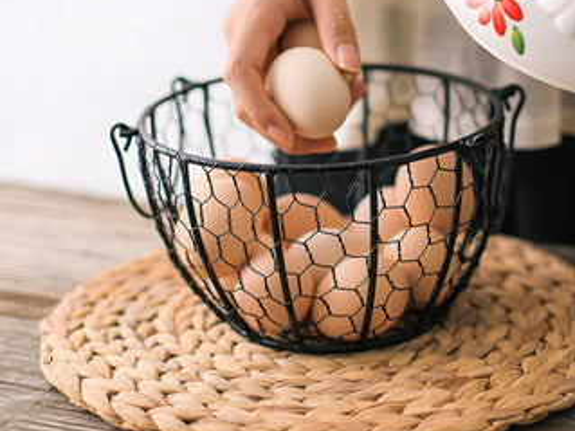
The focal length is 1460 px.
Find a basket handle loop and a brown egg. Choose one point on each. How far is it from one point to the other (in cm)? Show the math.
Basket handle loop: at (119, 152), depth: about 76.0 cm
Brown egg: at (224, 220), depth: about 76.8 cm
Difference in the image plane: about 6.5 cm
Depth difference = 76.8 - 76.0 = 0.8 cm
Distance = sqrt(difference in the image plane^2 + depth difference^2) = sqrt(6.5^2 + 0.8^2) = 6.5 cm
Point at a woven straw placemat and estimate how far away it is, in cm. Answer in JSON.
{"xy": [343, 394], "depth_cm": 72.1}
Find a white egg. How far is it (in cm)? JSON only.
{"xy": [309, 91], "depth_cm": 75.0}
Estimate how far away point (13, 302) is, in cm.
84.4
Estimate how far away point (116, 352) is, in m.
0.76
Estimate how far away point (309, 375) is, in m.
0.74
